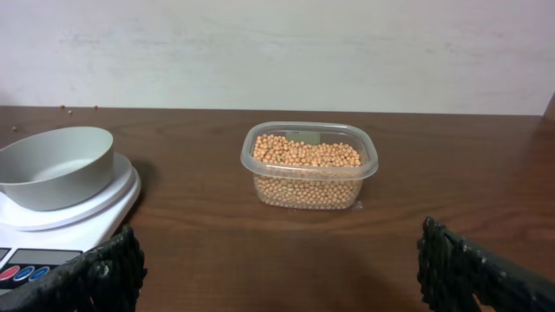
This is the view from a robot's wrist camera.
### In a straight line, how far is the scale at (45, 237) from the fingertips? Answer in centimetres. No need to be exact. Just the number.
31

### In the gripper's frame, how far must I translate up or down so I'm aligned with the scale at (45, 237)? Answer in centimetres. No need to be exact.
down: 12

